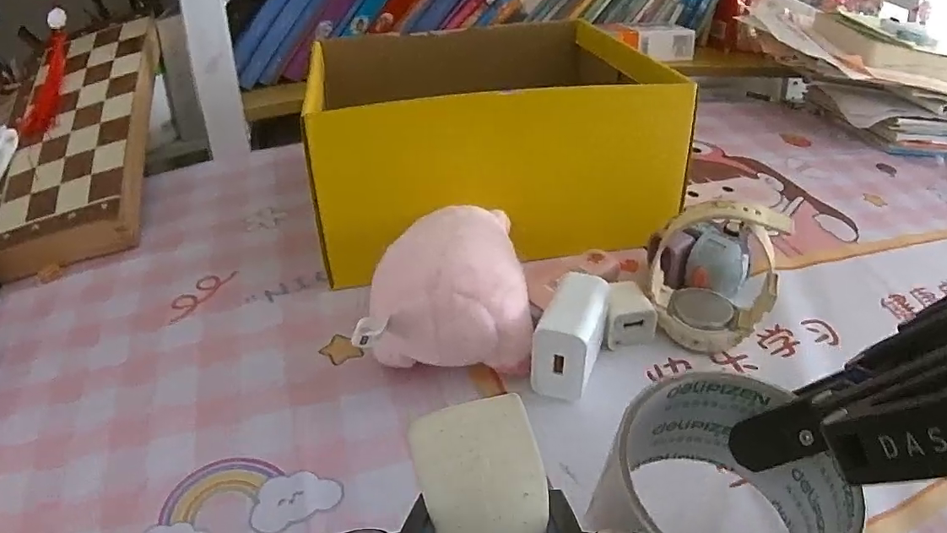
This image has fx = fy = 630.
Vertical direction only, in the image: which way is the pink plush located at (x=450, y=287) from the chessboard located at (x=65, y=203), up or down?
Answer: down
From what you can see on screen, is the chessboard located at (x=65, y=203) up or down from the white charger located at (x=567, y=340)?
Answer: up
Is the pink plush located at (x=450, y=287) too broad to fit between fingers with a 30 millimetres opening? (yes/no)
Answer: yes
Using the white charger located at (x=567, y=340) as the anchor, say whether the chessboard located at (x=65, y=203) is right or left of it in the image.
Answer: left
